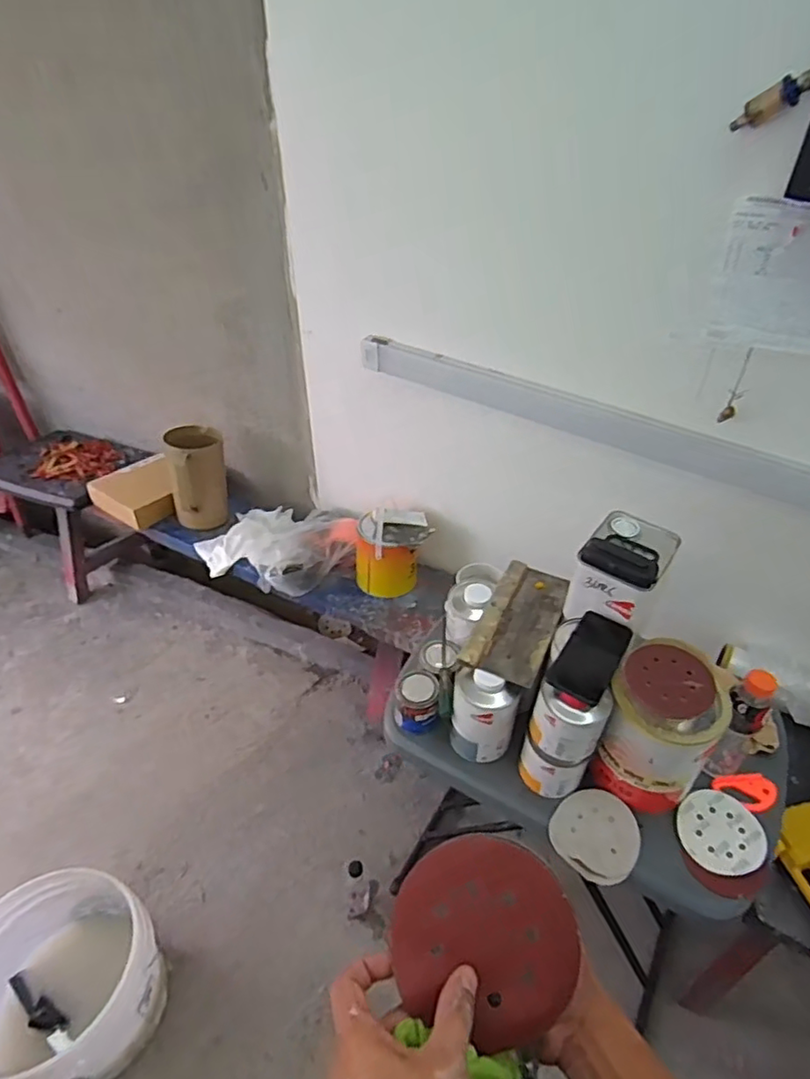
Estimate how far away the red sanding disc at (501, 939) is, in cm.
39.2
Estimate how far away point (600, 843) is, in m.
0.867
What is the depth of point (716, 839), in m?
0.885
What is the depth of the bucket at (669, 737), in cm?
90.0
